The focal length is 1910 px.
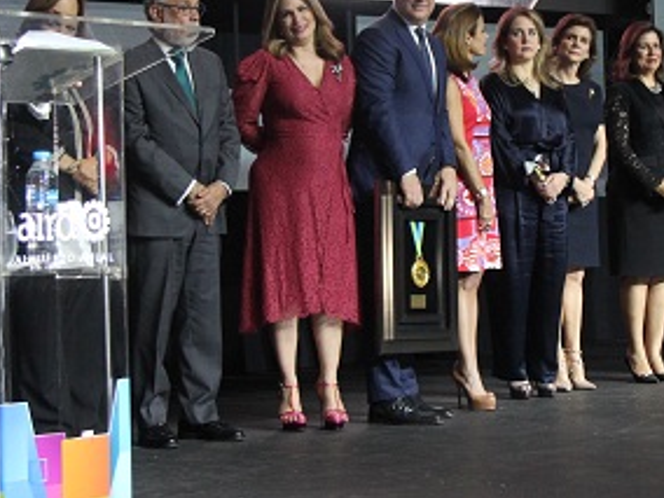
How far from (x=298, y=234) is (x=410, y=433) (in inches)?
30.1

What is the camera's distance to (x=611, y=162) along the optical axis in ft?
26.1

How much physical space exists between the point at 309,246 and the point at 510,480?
1.58 m

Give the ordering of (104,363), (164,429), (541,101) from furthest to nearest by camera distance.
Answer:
(541,101) > (164,429) > (104,363)

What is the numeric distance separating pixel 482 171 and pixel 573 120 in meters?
0.80

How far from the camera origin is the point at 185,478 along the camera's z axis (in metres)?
5.29

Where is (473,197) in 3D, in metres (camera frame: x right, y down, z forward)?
(0.51, -0.19, 6.93)

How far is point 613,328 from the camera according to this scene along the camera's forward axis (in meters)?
10.4

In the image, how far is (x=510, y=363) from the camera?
7255 mm

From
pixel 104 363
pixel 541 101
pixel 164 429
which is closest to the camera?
pixel 104 363

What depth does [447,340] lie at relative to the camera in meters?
6.58

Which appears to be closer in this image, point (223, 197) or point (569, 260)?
point (223, 197)

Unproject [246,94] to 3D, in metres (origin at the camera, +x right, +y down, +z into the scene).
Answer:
(-0.29, -0.52, 6.43)

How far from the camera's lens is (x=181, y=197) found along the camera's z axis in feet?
20.5

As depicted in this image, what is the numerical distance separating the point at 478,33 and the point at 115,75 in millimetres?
3680

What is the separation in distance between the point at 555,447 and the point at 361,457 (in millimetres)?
582

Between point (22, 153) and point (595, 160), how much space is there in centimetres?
480

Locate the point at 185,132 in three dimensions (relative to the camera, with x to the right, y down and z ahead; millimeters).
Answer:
(-483, -387, 6341)

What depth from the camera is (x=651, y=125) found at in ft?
25.7

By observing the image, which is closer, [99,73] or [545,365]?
[99,73]

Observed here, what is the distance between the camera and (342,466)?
540 cm

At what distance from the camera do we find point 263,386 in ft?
26.8

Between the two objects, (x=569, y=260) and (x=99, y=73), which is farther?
(x=569, y=260)
